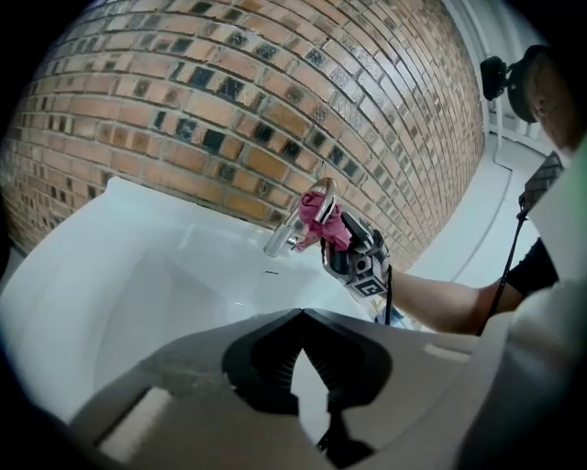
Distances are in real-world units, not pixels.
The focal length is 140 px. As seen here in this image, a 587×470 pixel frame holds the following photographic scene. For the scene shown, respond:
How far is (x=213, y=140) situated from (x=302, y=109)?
223 millimetres

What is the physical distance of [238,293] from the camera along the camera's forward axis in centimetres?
30.9

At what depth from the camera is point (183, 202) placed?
0.996 ft

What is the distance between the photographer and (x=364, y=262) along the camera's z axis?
238mm

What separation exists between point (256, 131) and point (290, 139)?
0.085m

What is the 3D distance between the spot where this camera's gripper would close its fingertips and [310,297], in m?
0.337

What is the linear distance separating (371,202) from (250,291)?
516 mm

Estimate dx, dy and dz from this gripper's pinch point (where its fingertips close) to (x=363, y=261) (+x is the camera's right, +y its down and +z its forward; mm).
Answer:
(119, -9, 130)

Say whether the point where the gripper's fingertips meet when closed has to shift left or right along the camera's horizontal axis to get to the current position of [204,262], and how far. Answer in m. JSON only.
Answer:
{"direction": "left", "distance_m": 0.219}

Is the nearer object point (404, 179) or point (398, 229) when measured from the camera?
point (404, 179)

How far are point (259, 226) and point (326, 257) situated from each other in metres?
0.241

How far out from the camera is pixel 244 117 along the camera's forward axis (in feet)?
0.798

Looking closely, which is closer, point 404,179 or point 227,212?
point 227,212

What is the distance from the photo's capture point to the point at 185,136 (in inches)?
8.83

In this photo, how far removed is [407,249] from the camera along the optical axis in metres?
0.837

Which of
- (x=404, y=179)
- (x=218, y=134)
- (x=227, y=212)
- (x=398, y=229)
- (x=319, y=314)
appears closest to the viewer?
(x=319, y=314)

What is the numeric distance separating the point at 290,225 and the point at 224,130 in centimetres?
28.2

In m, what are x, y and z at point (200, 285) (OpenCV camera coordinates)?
(-0.208, 0.105, 0.260)

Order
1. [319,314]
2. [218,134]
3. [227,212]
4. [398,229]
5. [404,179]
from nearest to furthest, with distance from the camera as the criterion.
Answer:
1. [319,314]
2. [218,134]
3. [227,212]
4. [404,179]
5. [398,229]

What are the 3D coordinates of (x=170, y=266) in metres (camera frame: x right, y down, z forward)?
(-0.264, 0.062, 0.229)

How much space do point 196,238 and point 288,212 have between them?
0.265 meters

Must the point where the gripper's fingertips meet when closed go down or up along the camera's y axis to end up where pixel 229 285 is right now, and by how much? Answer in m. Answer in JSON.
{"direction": "down", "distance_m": 0.063}

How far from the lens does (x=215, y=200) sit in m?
0.336

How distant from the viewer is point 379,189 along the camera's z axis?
466mm

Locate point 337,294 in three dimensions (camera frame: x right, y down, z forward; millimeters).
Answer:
(156, 211, 478)

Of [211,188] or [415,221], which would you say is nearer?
[211,188]

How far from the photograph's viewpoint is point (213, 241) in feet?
1.060
